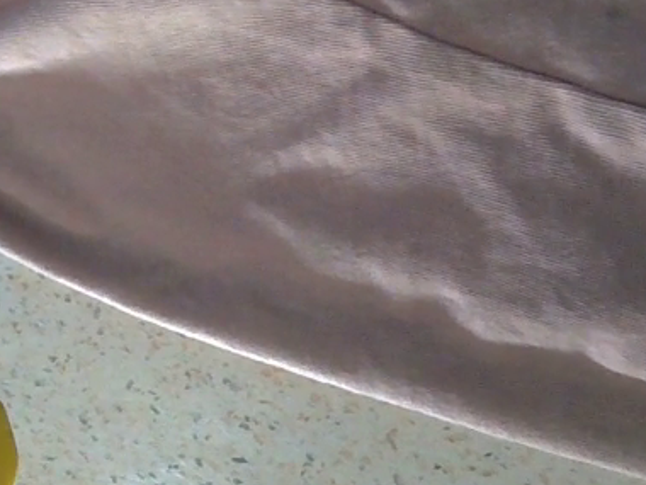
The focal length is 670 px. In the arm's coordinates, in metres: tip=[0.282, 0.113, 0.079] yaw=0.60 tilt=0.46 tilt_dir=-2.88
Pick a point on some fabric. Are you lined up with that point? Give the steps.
Fabric: pixel (439, 91)
Where the gripper would land: (466, 251)
Gap right in the picture ≈ -0.008 m
Gap up in the picture ≈ 0.037 m
Picture right, in the arm's axes = (cos(yaw), sin(yaw)) = (cos(0.60), sin(0.60)) = (0.825, 0.565)
Picture up, in the arm's axes = (-sin(yaw), cos(yaw)) = (-0.565, 0.825)
Move = gap right * picture right + gap up * picture up = -0.008 * (0.825, 0.565) + 0.037 * (-0.565, 0.825) = (-0.028, 0.026) m
New position = tip + move = (0.282, 0.113) + (-0.028, 0.026) = (0.254, 0.139) m
Distance to move = sqrt((-0.028)^2 + 0.026^2) = 0.038 m
Lined up (within 0.02 m)? 0.038 >= 0.02, so no
